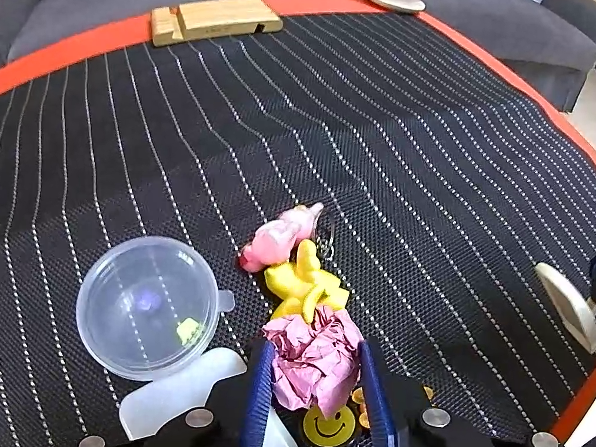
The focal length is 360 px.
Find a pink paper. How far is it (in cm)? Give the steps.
Pixel: (318, 357)
Endpoints: (310, 324), (329, 417)
Size in pixels = sqrt((329 - 310)^2 + (417 - 324)^2) = 95 px
True size: about 3.3 cm
Distance = focal length * true size / size in pixels = 360 * 3.3 / 95 = 12.5 cm
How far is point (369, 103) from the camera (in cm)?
25.8
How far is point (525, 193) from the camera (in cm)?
23.9
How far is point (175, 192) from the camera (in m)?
0.181
